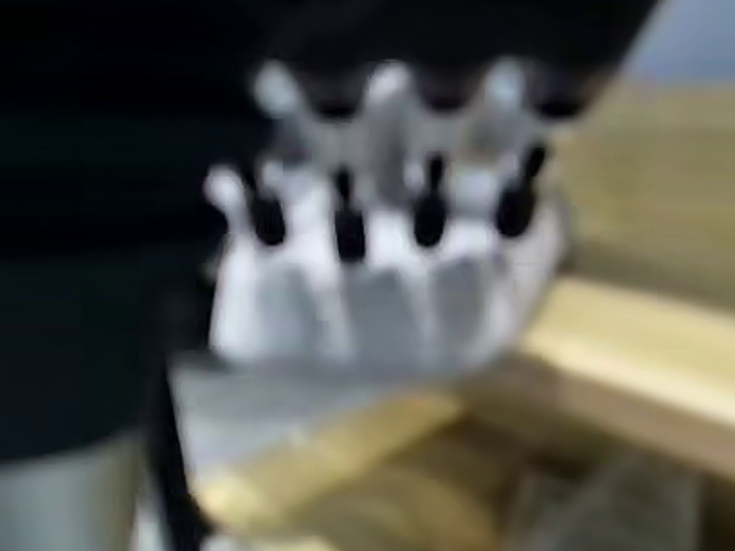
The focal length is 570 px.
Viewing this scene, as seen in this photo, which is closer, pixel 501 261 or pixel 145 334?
pixel 145 334

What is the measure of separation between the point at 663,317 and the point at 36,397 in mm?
191

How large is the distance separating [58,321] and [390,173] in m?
0.142

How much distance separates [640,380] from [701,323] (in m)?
0.051

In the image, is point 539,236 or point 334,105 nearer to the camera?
point 334,105

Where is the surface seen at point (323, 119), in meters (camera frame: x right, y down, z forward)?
(-0.008, -0.028, 0.111)

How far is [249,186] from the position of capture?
6.39 inches

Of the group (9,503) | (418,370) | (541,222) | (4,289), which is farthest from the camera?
(541,222)

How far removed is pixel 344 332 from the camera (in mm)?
196

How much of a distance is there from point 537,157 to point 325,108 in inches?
1.71

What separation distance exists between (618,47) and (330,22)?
0.134ft

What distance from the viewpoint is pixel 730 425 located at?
13.9 centimetres

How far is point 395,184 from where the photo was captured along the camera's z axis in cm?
21.4

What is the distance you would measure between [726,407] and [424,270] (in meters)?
0.099

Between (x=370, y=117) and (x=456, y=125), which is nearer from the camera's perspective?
(x=456, y=125)

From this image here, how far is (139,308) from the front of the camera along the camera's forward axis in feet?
0.324

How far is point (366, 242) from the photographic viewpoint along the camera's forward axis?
0.631ft

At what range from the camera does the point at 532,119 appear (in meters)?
0.104

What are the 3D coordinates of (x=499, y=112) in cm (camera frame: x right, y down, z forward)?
(4.6, -5.5, 20.2)

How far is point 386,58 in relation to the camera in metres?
0.079

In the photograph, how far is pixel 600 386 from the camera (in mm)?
165

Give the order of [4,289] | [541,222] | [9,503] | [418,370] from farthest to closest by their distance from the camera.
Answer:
1. [541,222]
2. [418,370]
3. [9,503]
4. [4,289]

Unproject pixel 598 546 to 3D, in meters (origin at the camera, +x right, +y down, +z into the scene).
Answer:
(0.156, 0.182, 0.357)
